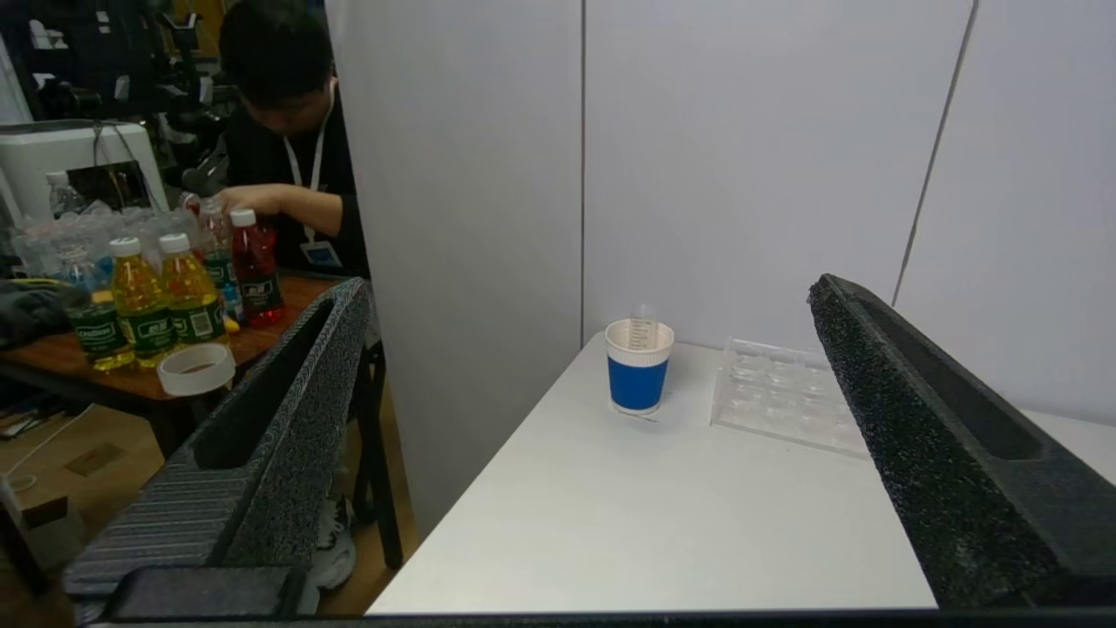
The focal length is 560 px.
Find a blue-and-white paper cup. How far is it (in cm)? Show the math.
Pixel: (637, 365)
Edges: (608, 367), (666, 367)
Apparent size = 666 - 608 = 58 px
Physical size: about 6.5 cm
Distance from the camera = focal length * physical size / apparent size = 560 * 6.5 / 58 = 62.8 cm
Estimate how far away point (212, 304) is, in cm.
81.7
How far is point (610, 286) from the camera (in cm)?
83.8
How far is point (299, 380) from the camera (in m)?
0.090
